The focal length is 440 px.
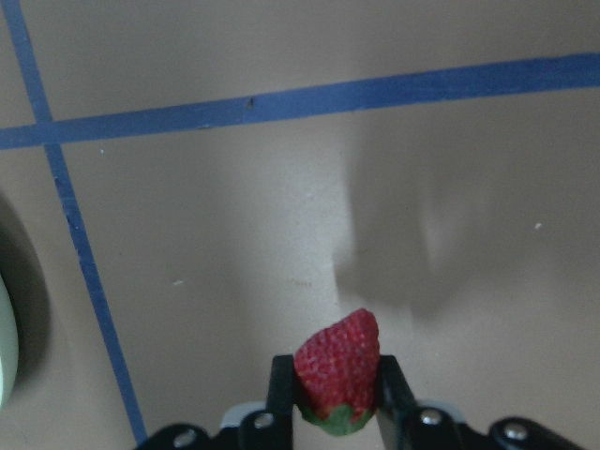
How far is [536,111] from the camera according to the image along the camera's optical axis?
0.442 ft

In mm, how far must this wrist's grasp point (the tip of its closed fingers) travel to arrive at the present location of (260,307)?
48

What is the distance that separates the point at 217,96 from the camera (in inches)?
6.45

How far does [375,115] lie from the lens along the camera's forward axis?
0.15 meters

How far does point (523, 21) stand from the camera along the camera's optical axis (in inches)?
5.04

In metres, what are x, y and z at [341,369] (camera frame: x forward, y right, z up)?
(0.139, 0.013, -0.046)

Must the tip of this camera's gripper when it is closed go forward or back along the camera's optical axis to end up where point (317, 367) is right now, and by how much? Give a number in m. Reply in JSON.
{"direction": "back", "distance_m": 0.021}

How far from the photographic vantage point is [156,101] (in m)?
0.17

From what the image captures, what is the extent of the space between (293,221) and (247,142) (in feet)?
0.12

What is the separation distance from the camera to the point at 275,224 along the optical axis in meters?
0.17

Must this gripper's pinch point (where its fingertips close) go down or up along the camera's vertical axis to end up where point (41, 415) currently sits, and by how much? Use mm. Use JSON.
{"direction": "down", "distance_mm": 58}

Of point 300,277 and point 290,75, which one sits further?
point 300,277

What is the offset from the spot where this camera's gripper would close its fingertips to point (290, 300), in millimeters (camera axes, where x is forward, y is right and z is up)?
(24, -17, 26)

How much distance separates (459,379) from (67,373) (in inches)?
8.19

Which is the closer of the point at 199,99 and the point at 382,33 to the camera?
the point at 382,33

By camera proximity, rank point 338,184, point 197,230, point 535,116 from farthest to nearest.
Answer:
point 197,230
point 338,184
point 535,116

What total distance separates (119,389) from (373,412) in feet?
0.51

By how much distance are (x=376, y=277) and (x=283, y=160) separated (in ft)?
0.19

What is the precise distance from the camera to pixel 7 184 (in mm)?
210

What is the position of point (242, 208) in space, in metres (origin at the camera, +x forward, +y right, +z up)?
(0.177, -0.024, 0.007)

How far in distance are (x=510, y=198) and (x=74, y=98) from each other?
6.90 inches

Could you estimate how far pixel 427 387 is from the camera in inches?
7.06

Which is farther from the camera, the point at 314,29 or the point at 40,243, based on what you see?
the point at 40,243

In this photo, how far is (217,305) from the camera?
19.7 centimetres

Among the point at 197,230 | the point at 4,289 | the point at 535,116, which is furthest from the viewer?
the point at 4,289

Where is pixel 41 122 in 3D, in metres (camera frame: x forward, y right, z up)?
(0.192, -0.115, 0.046)
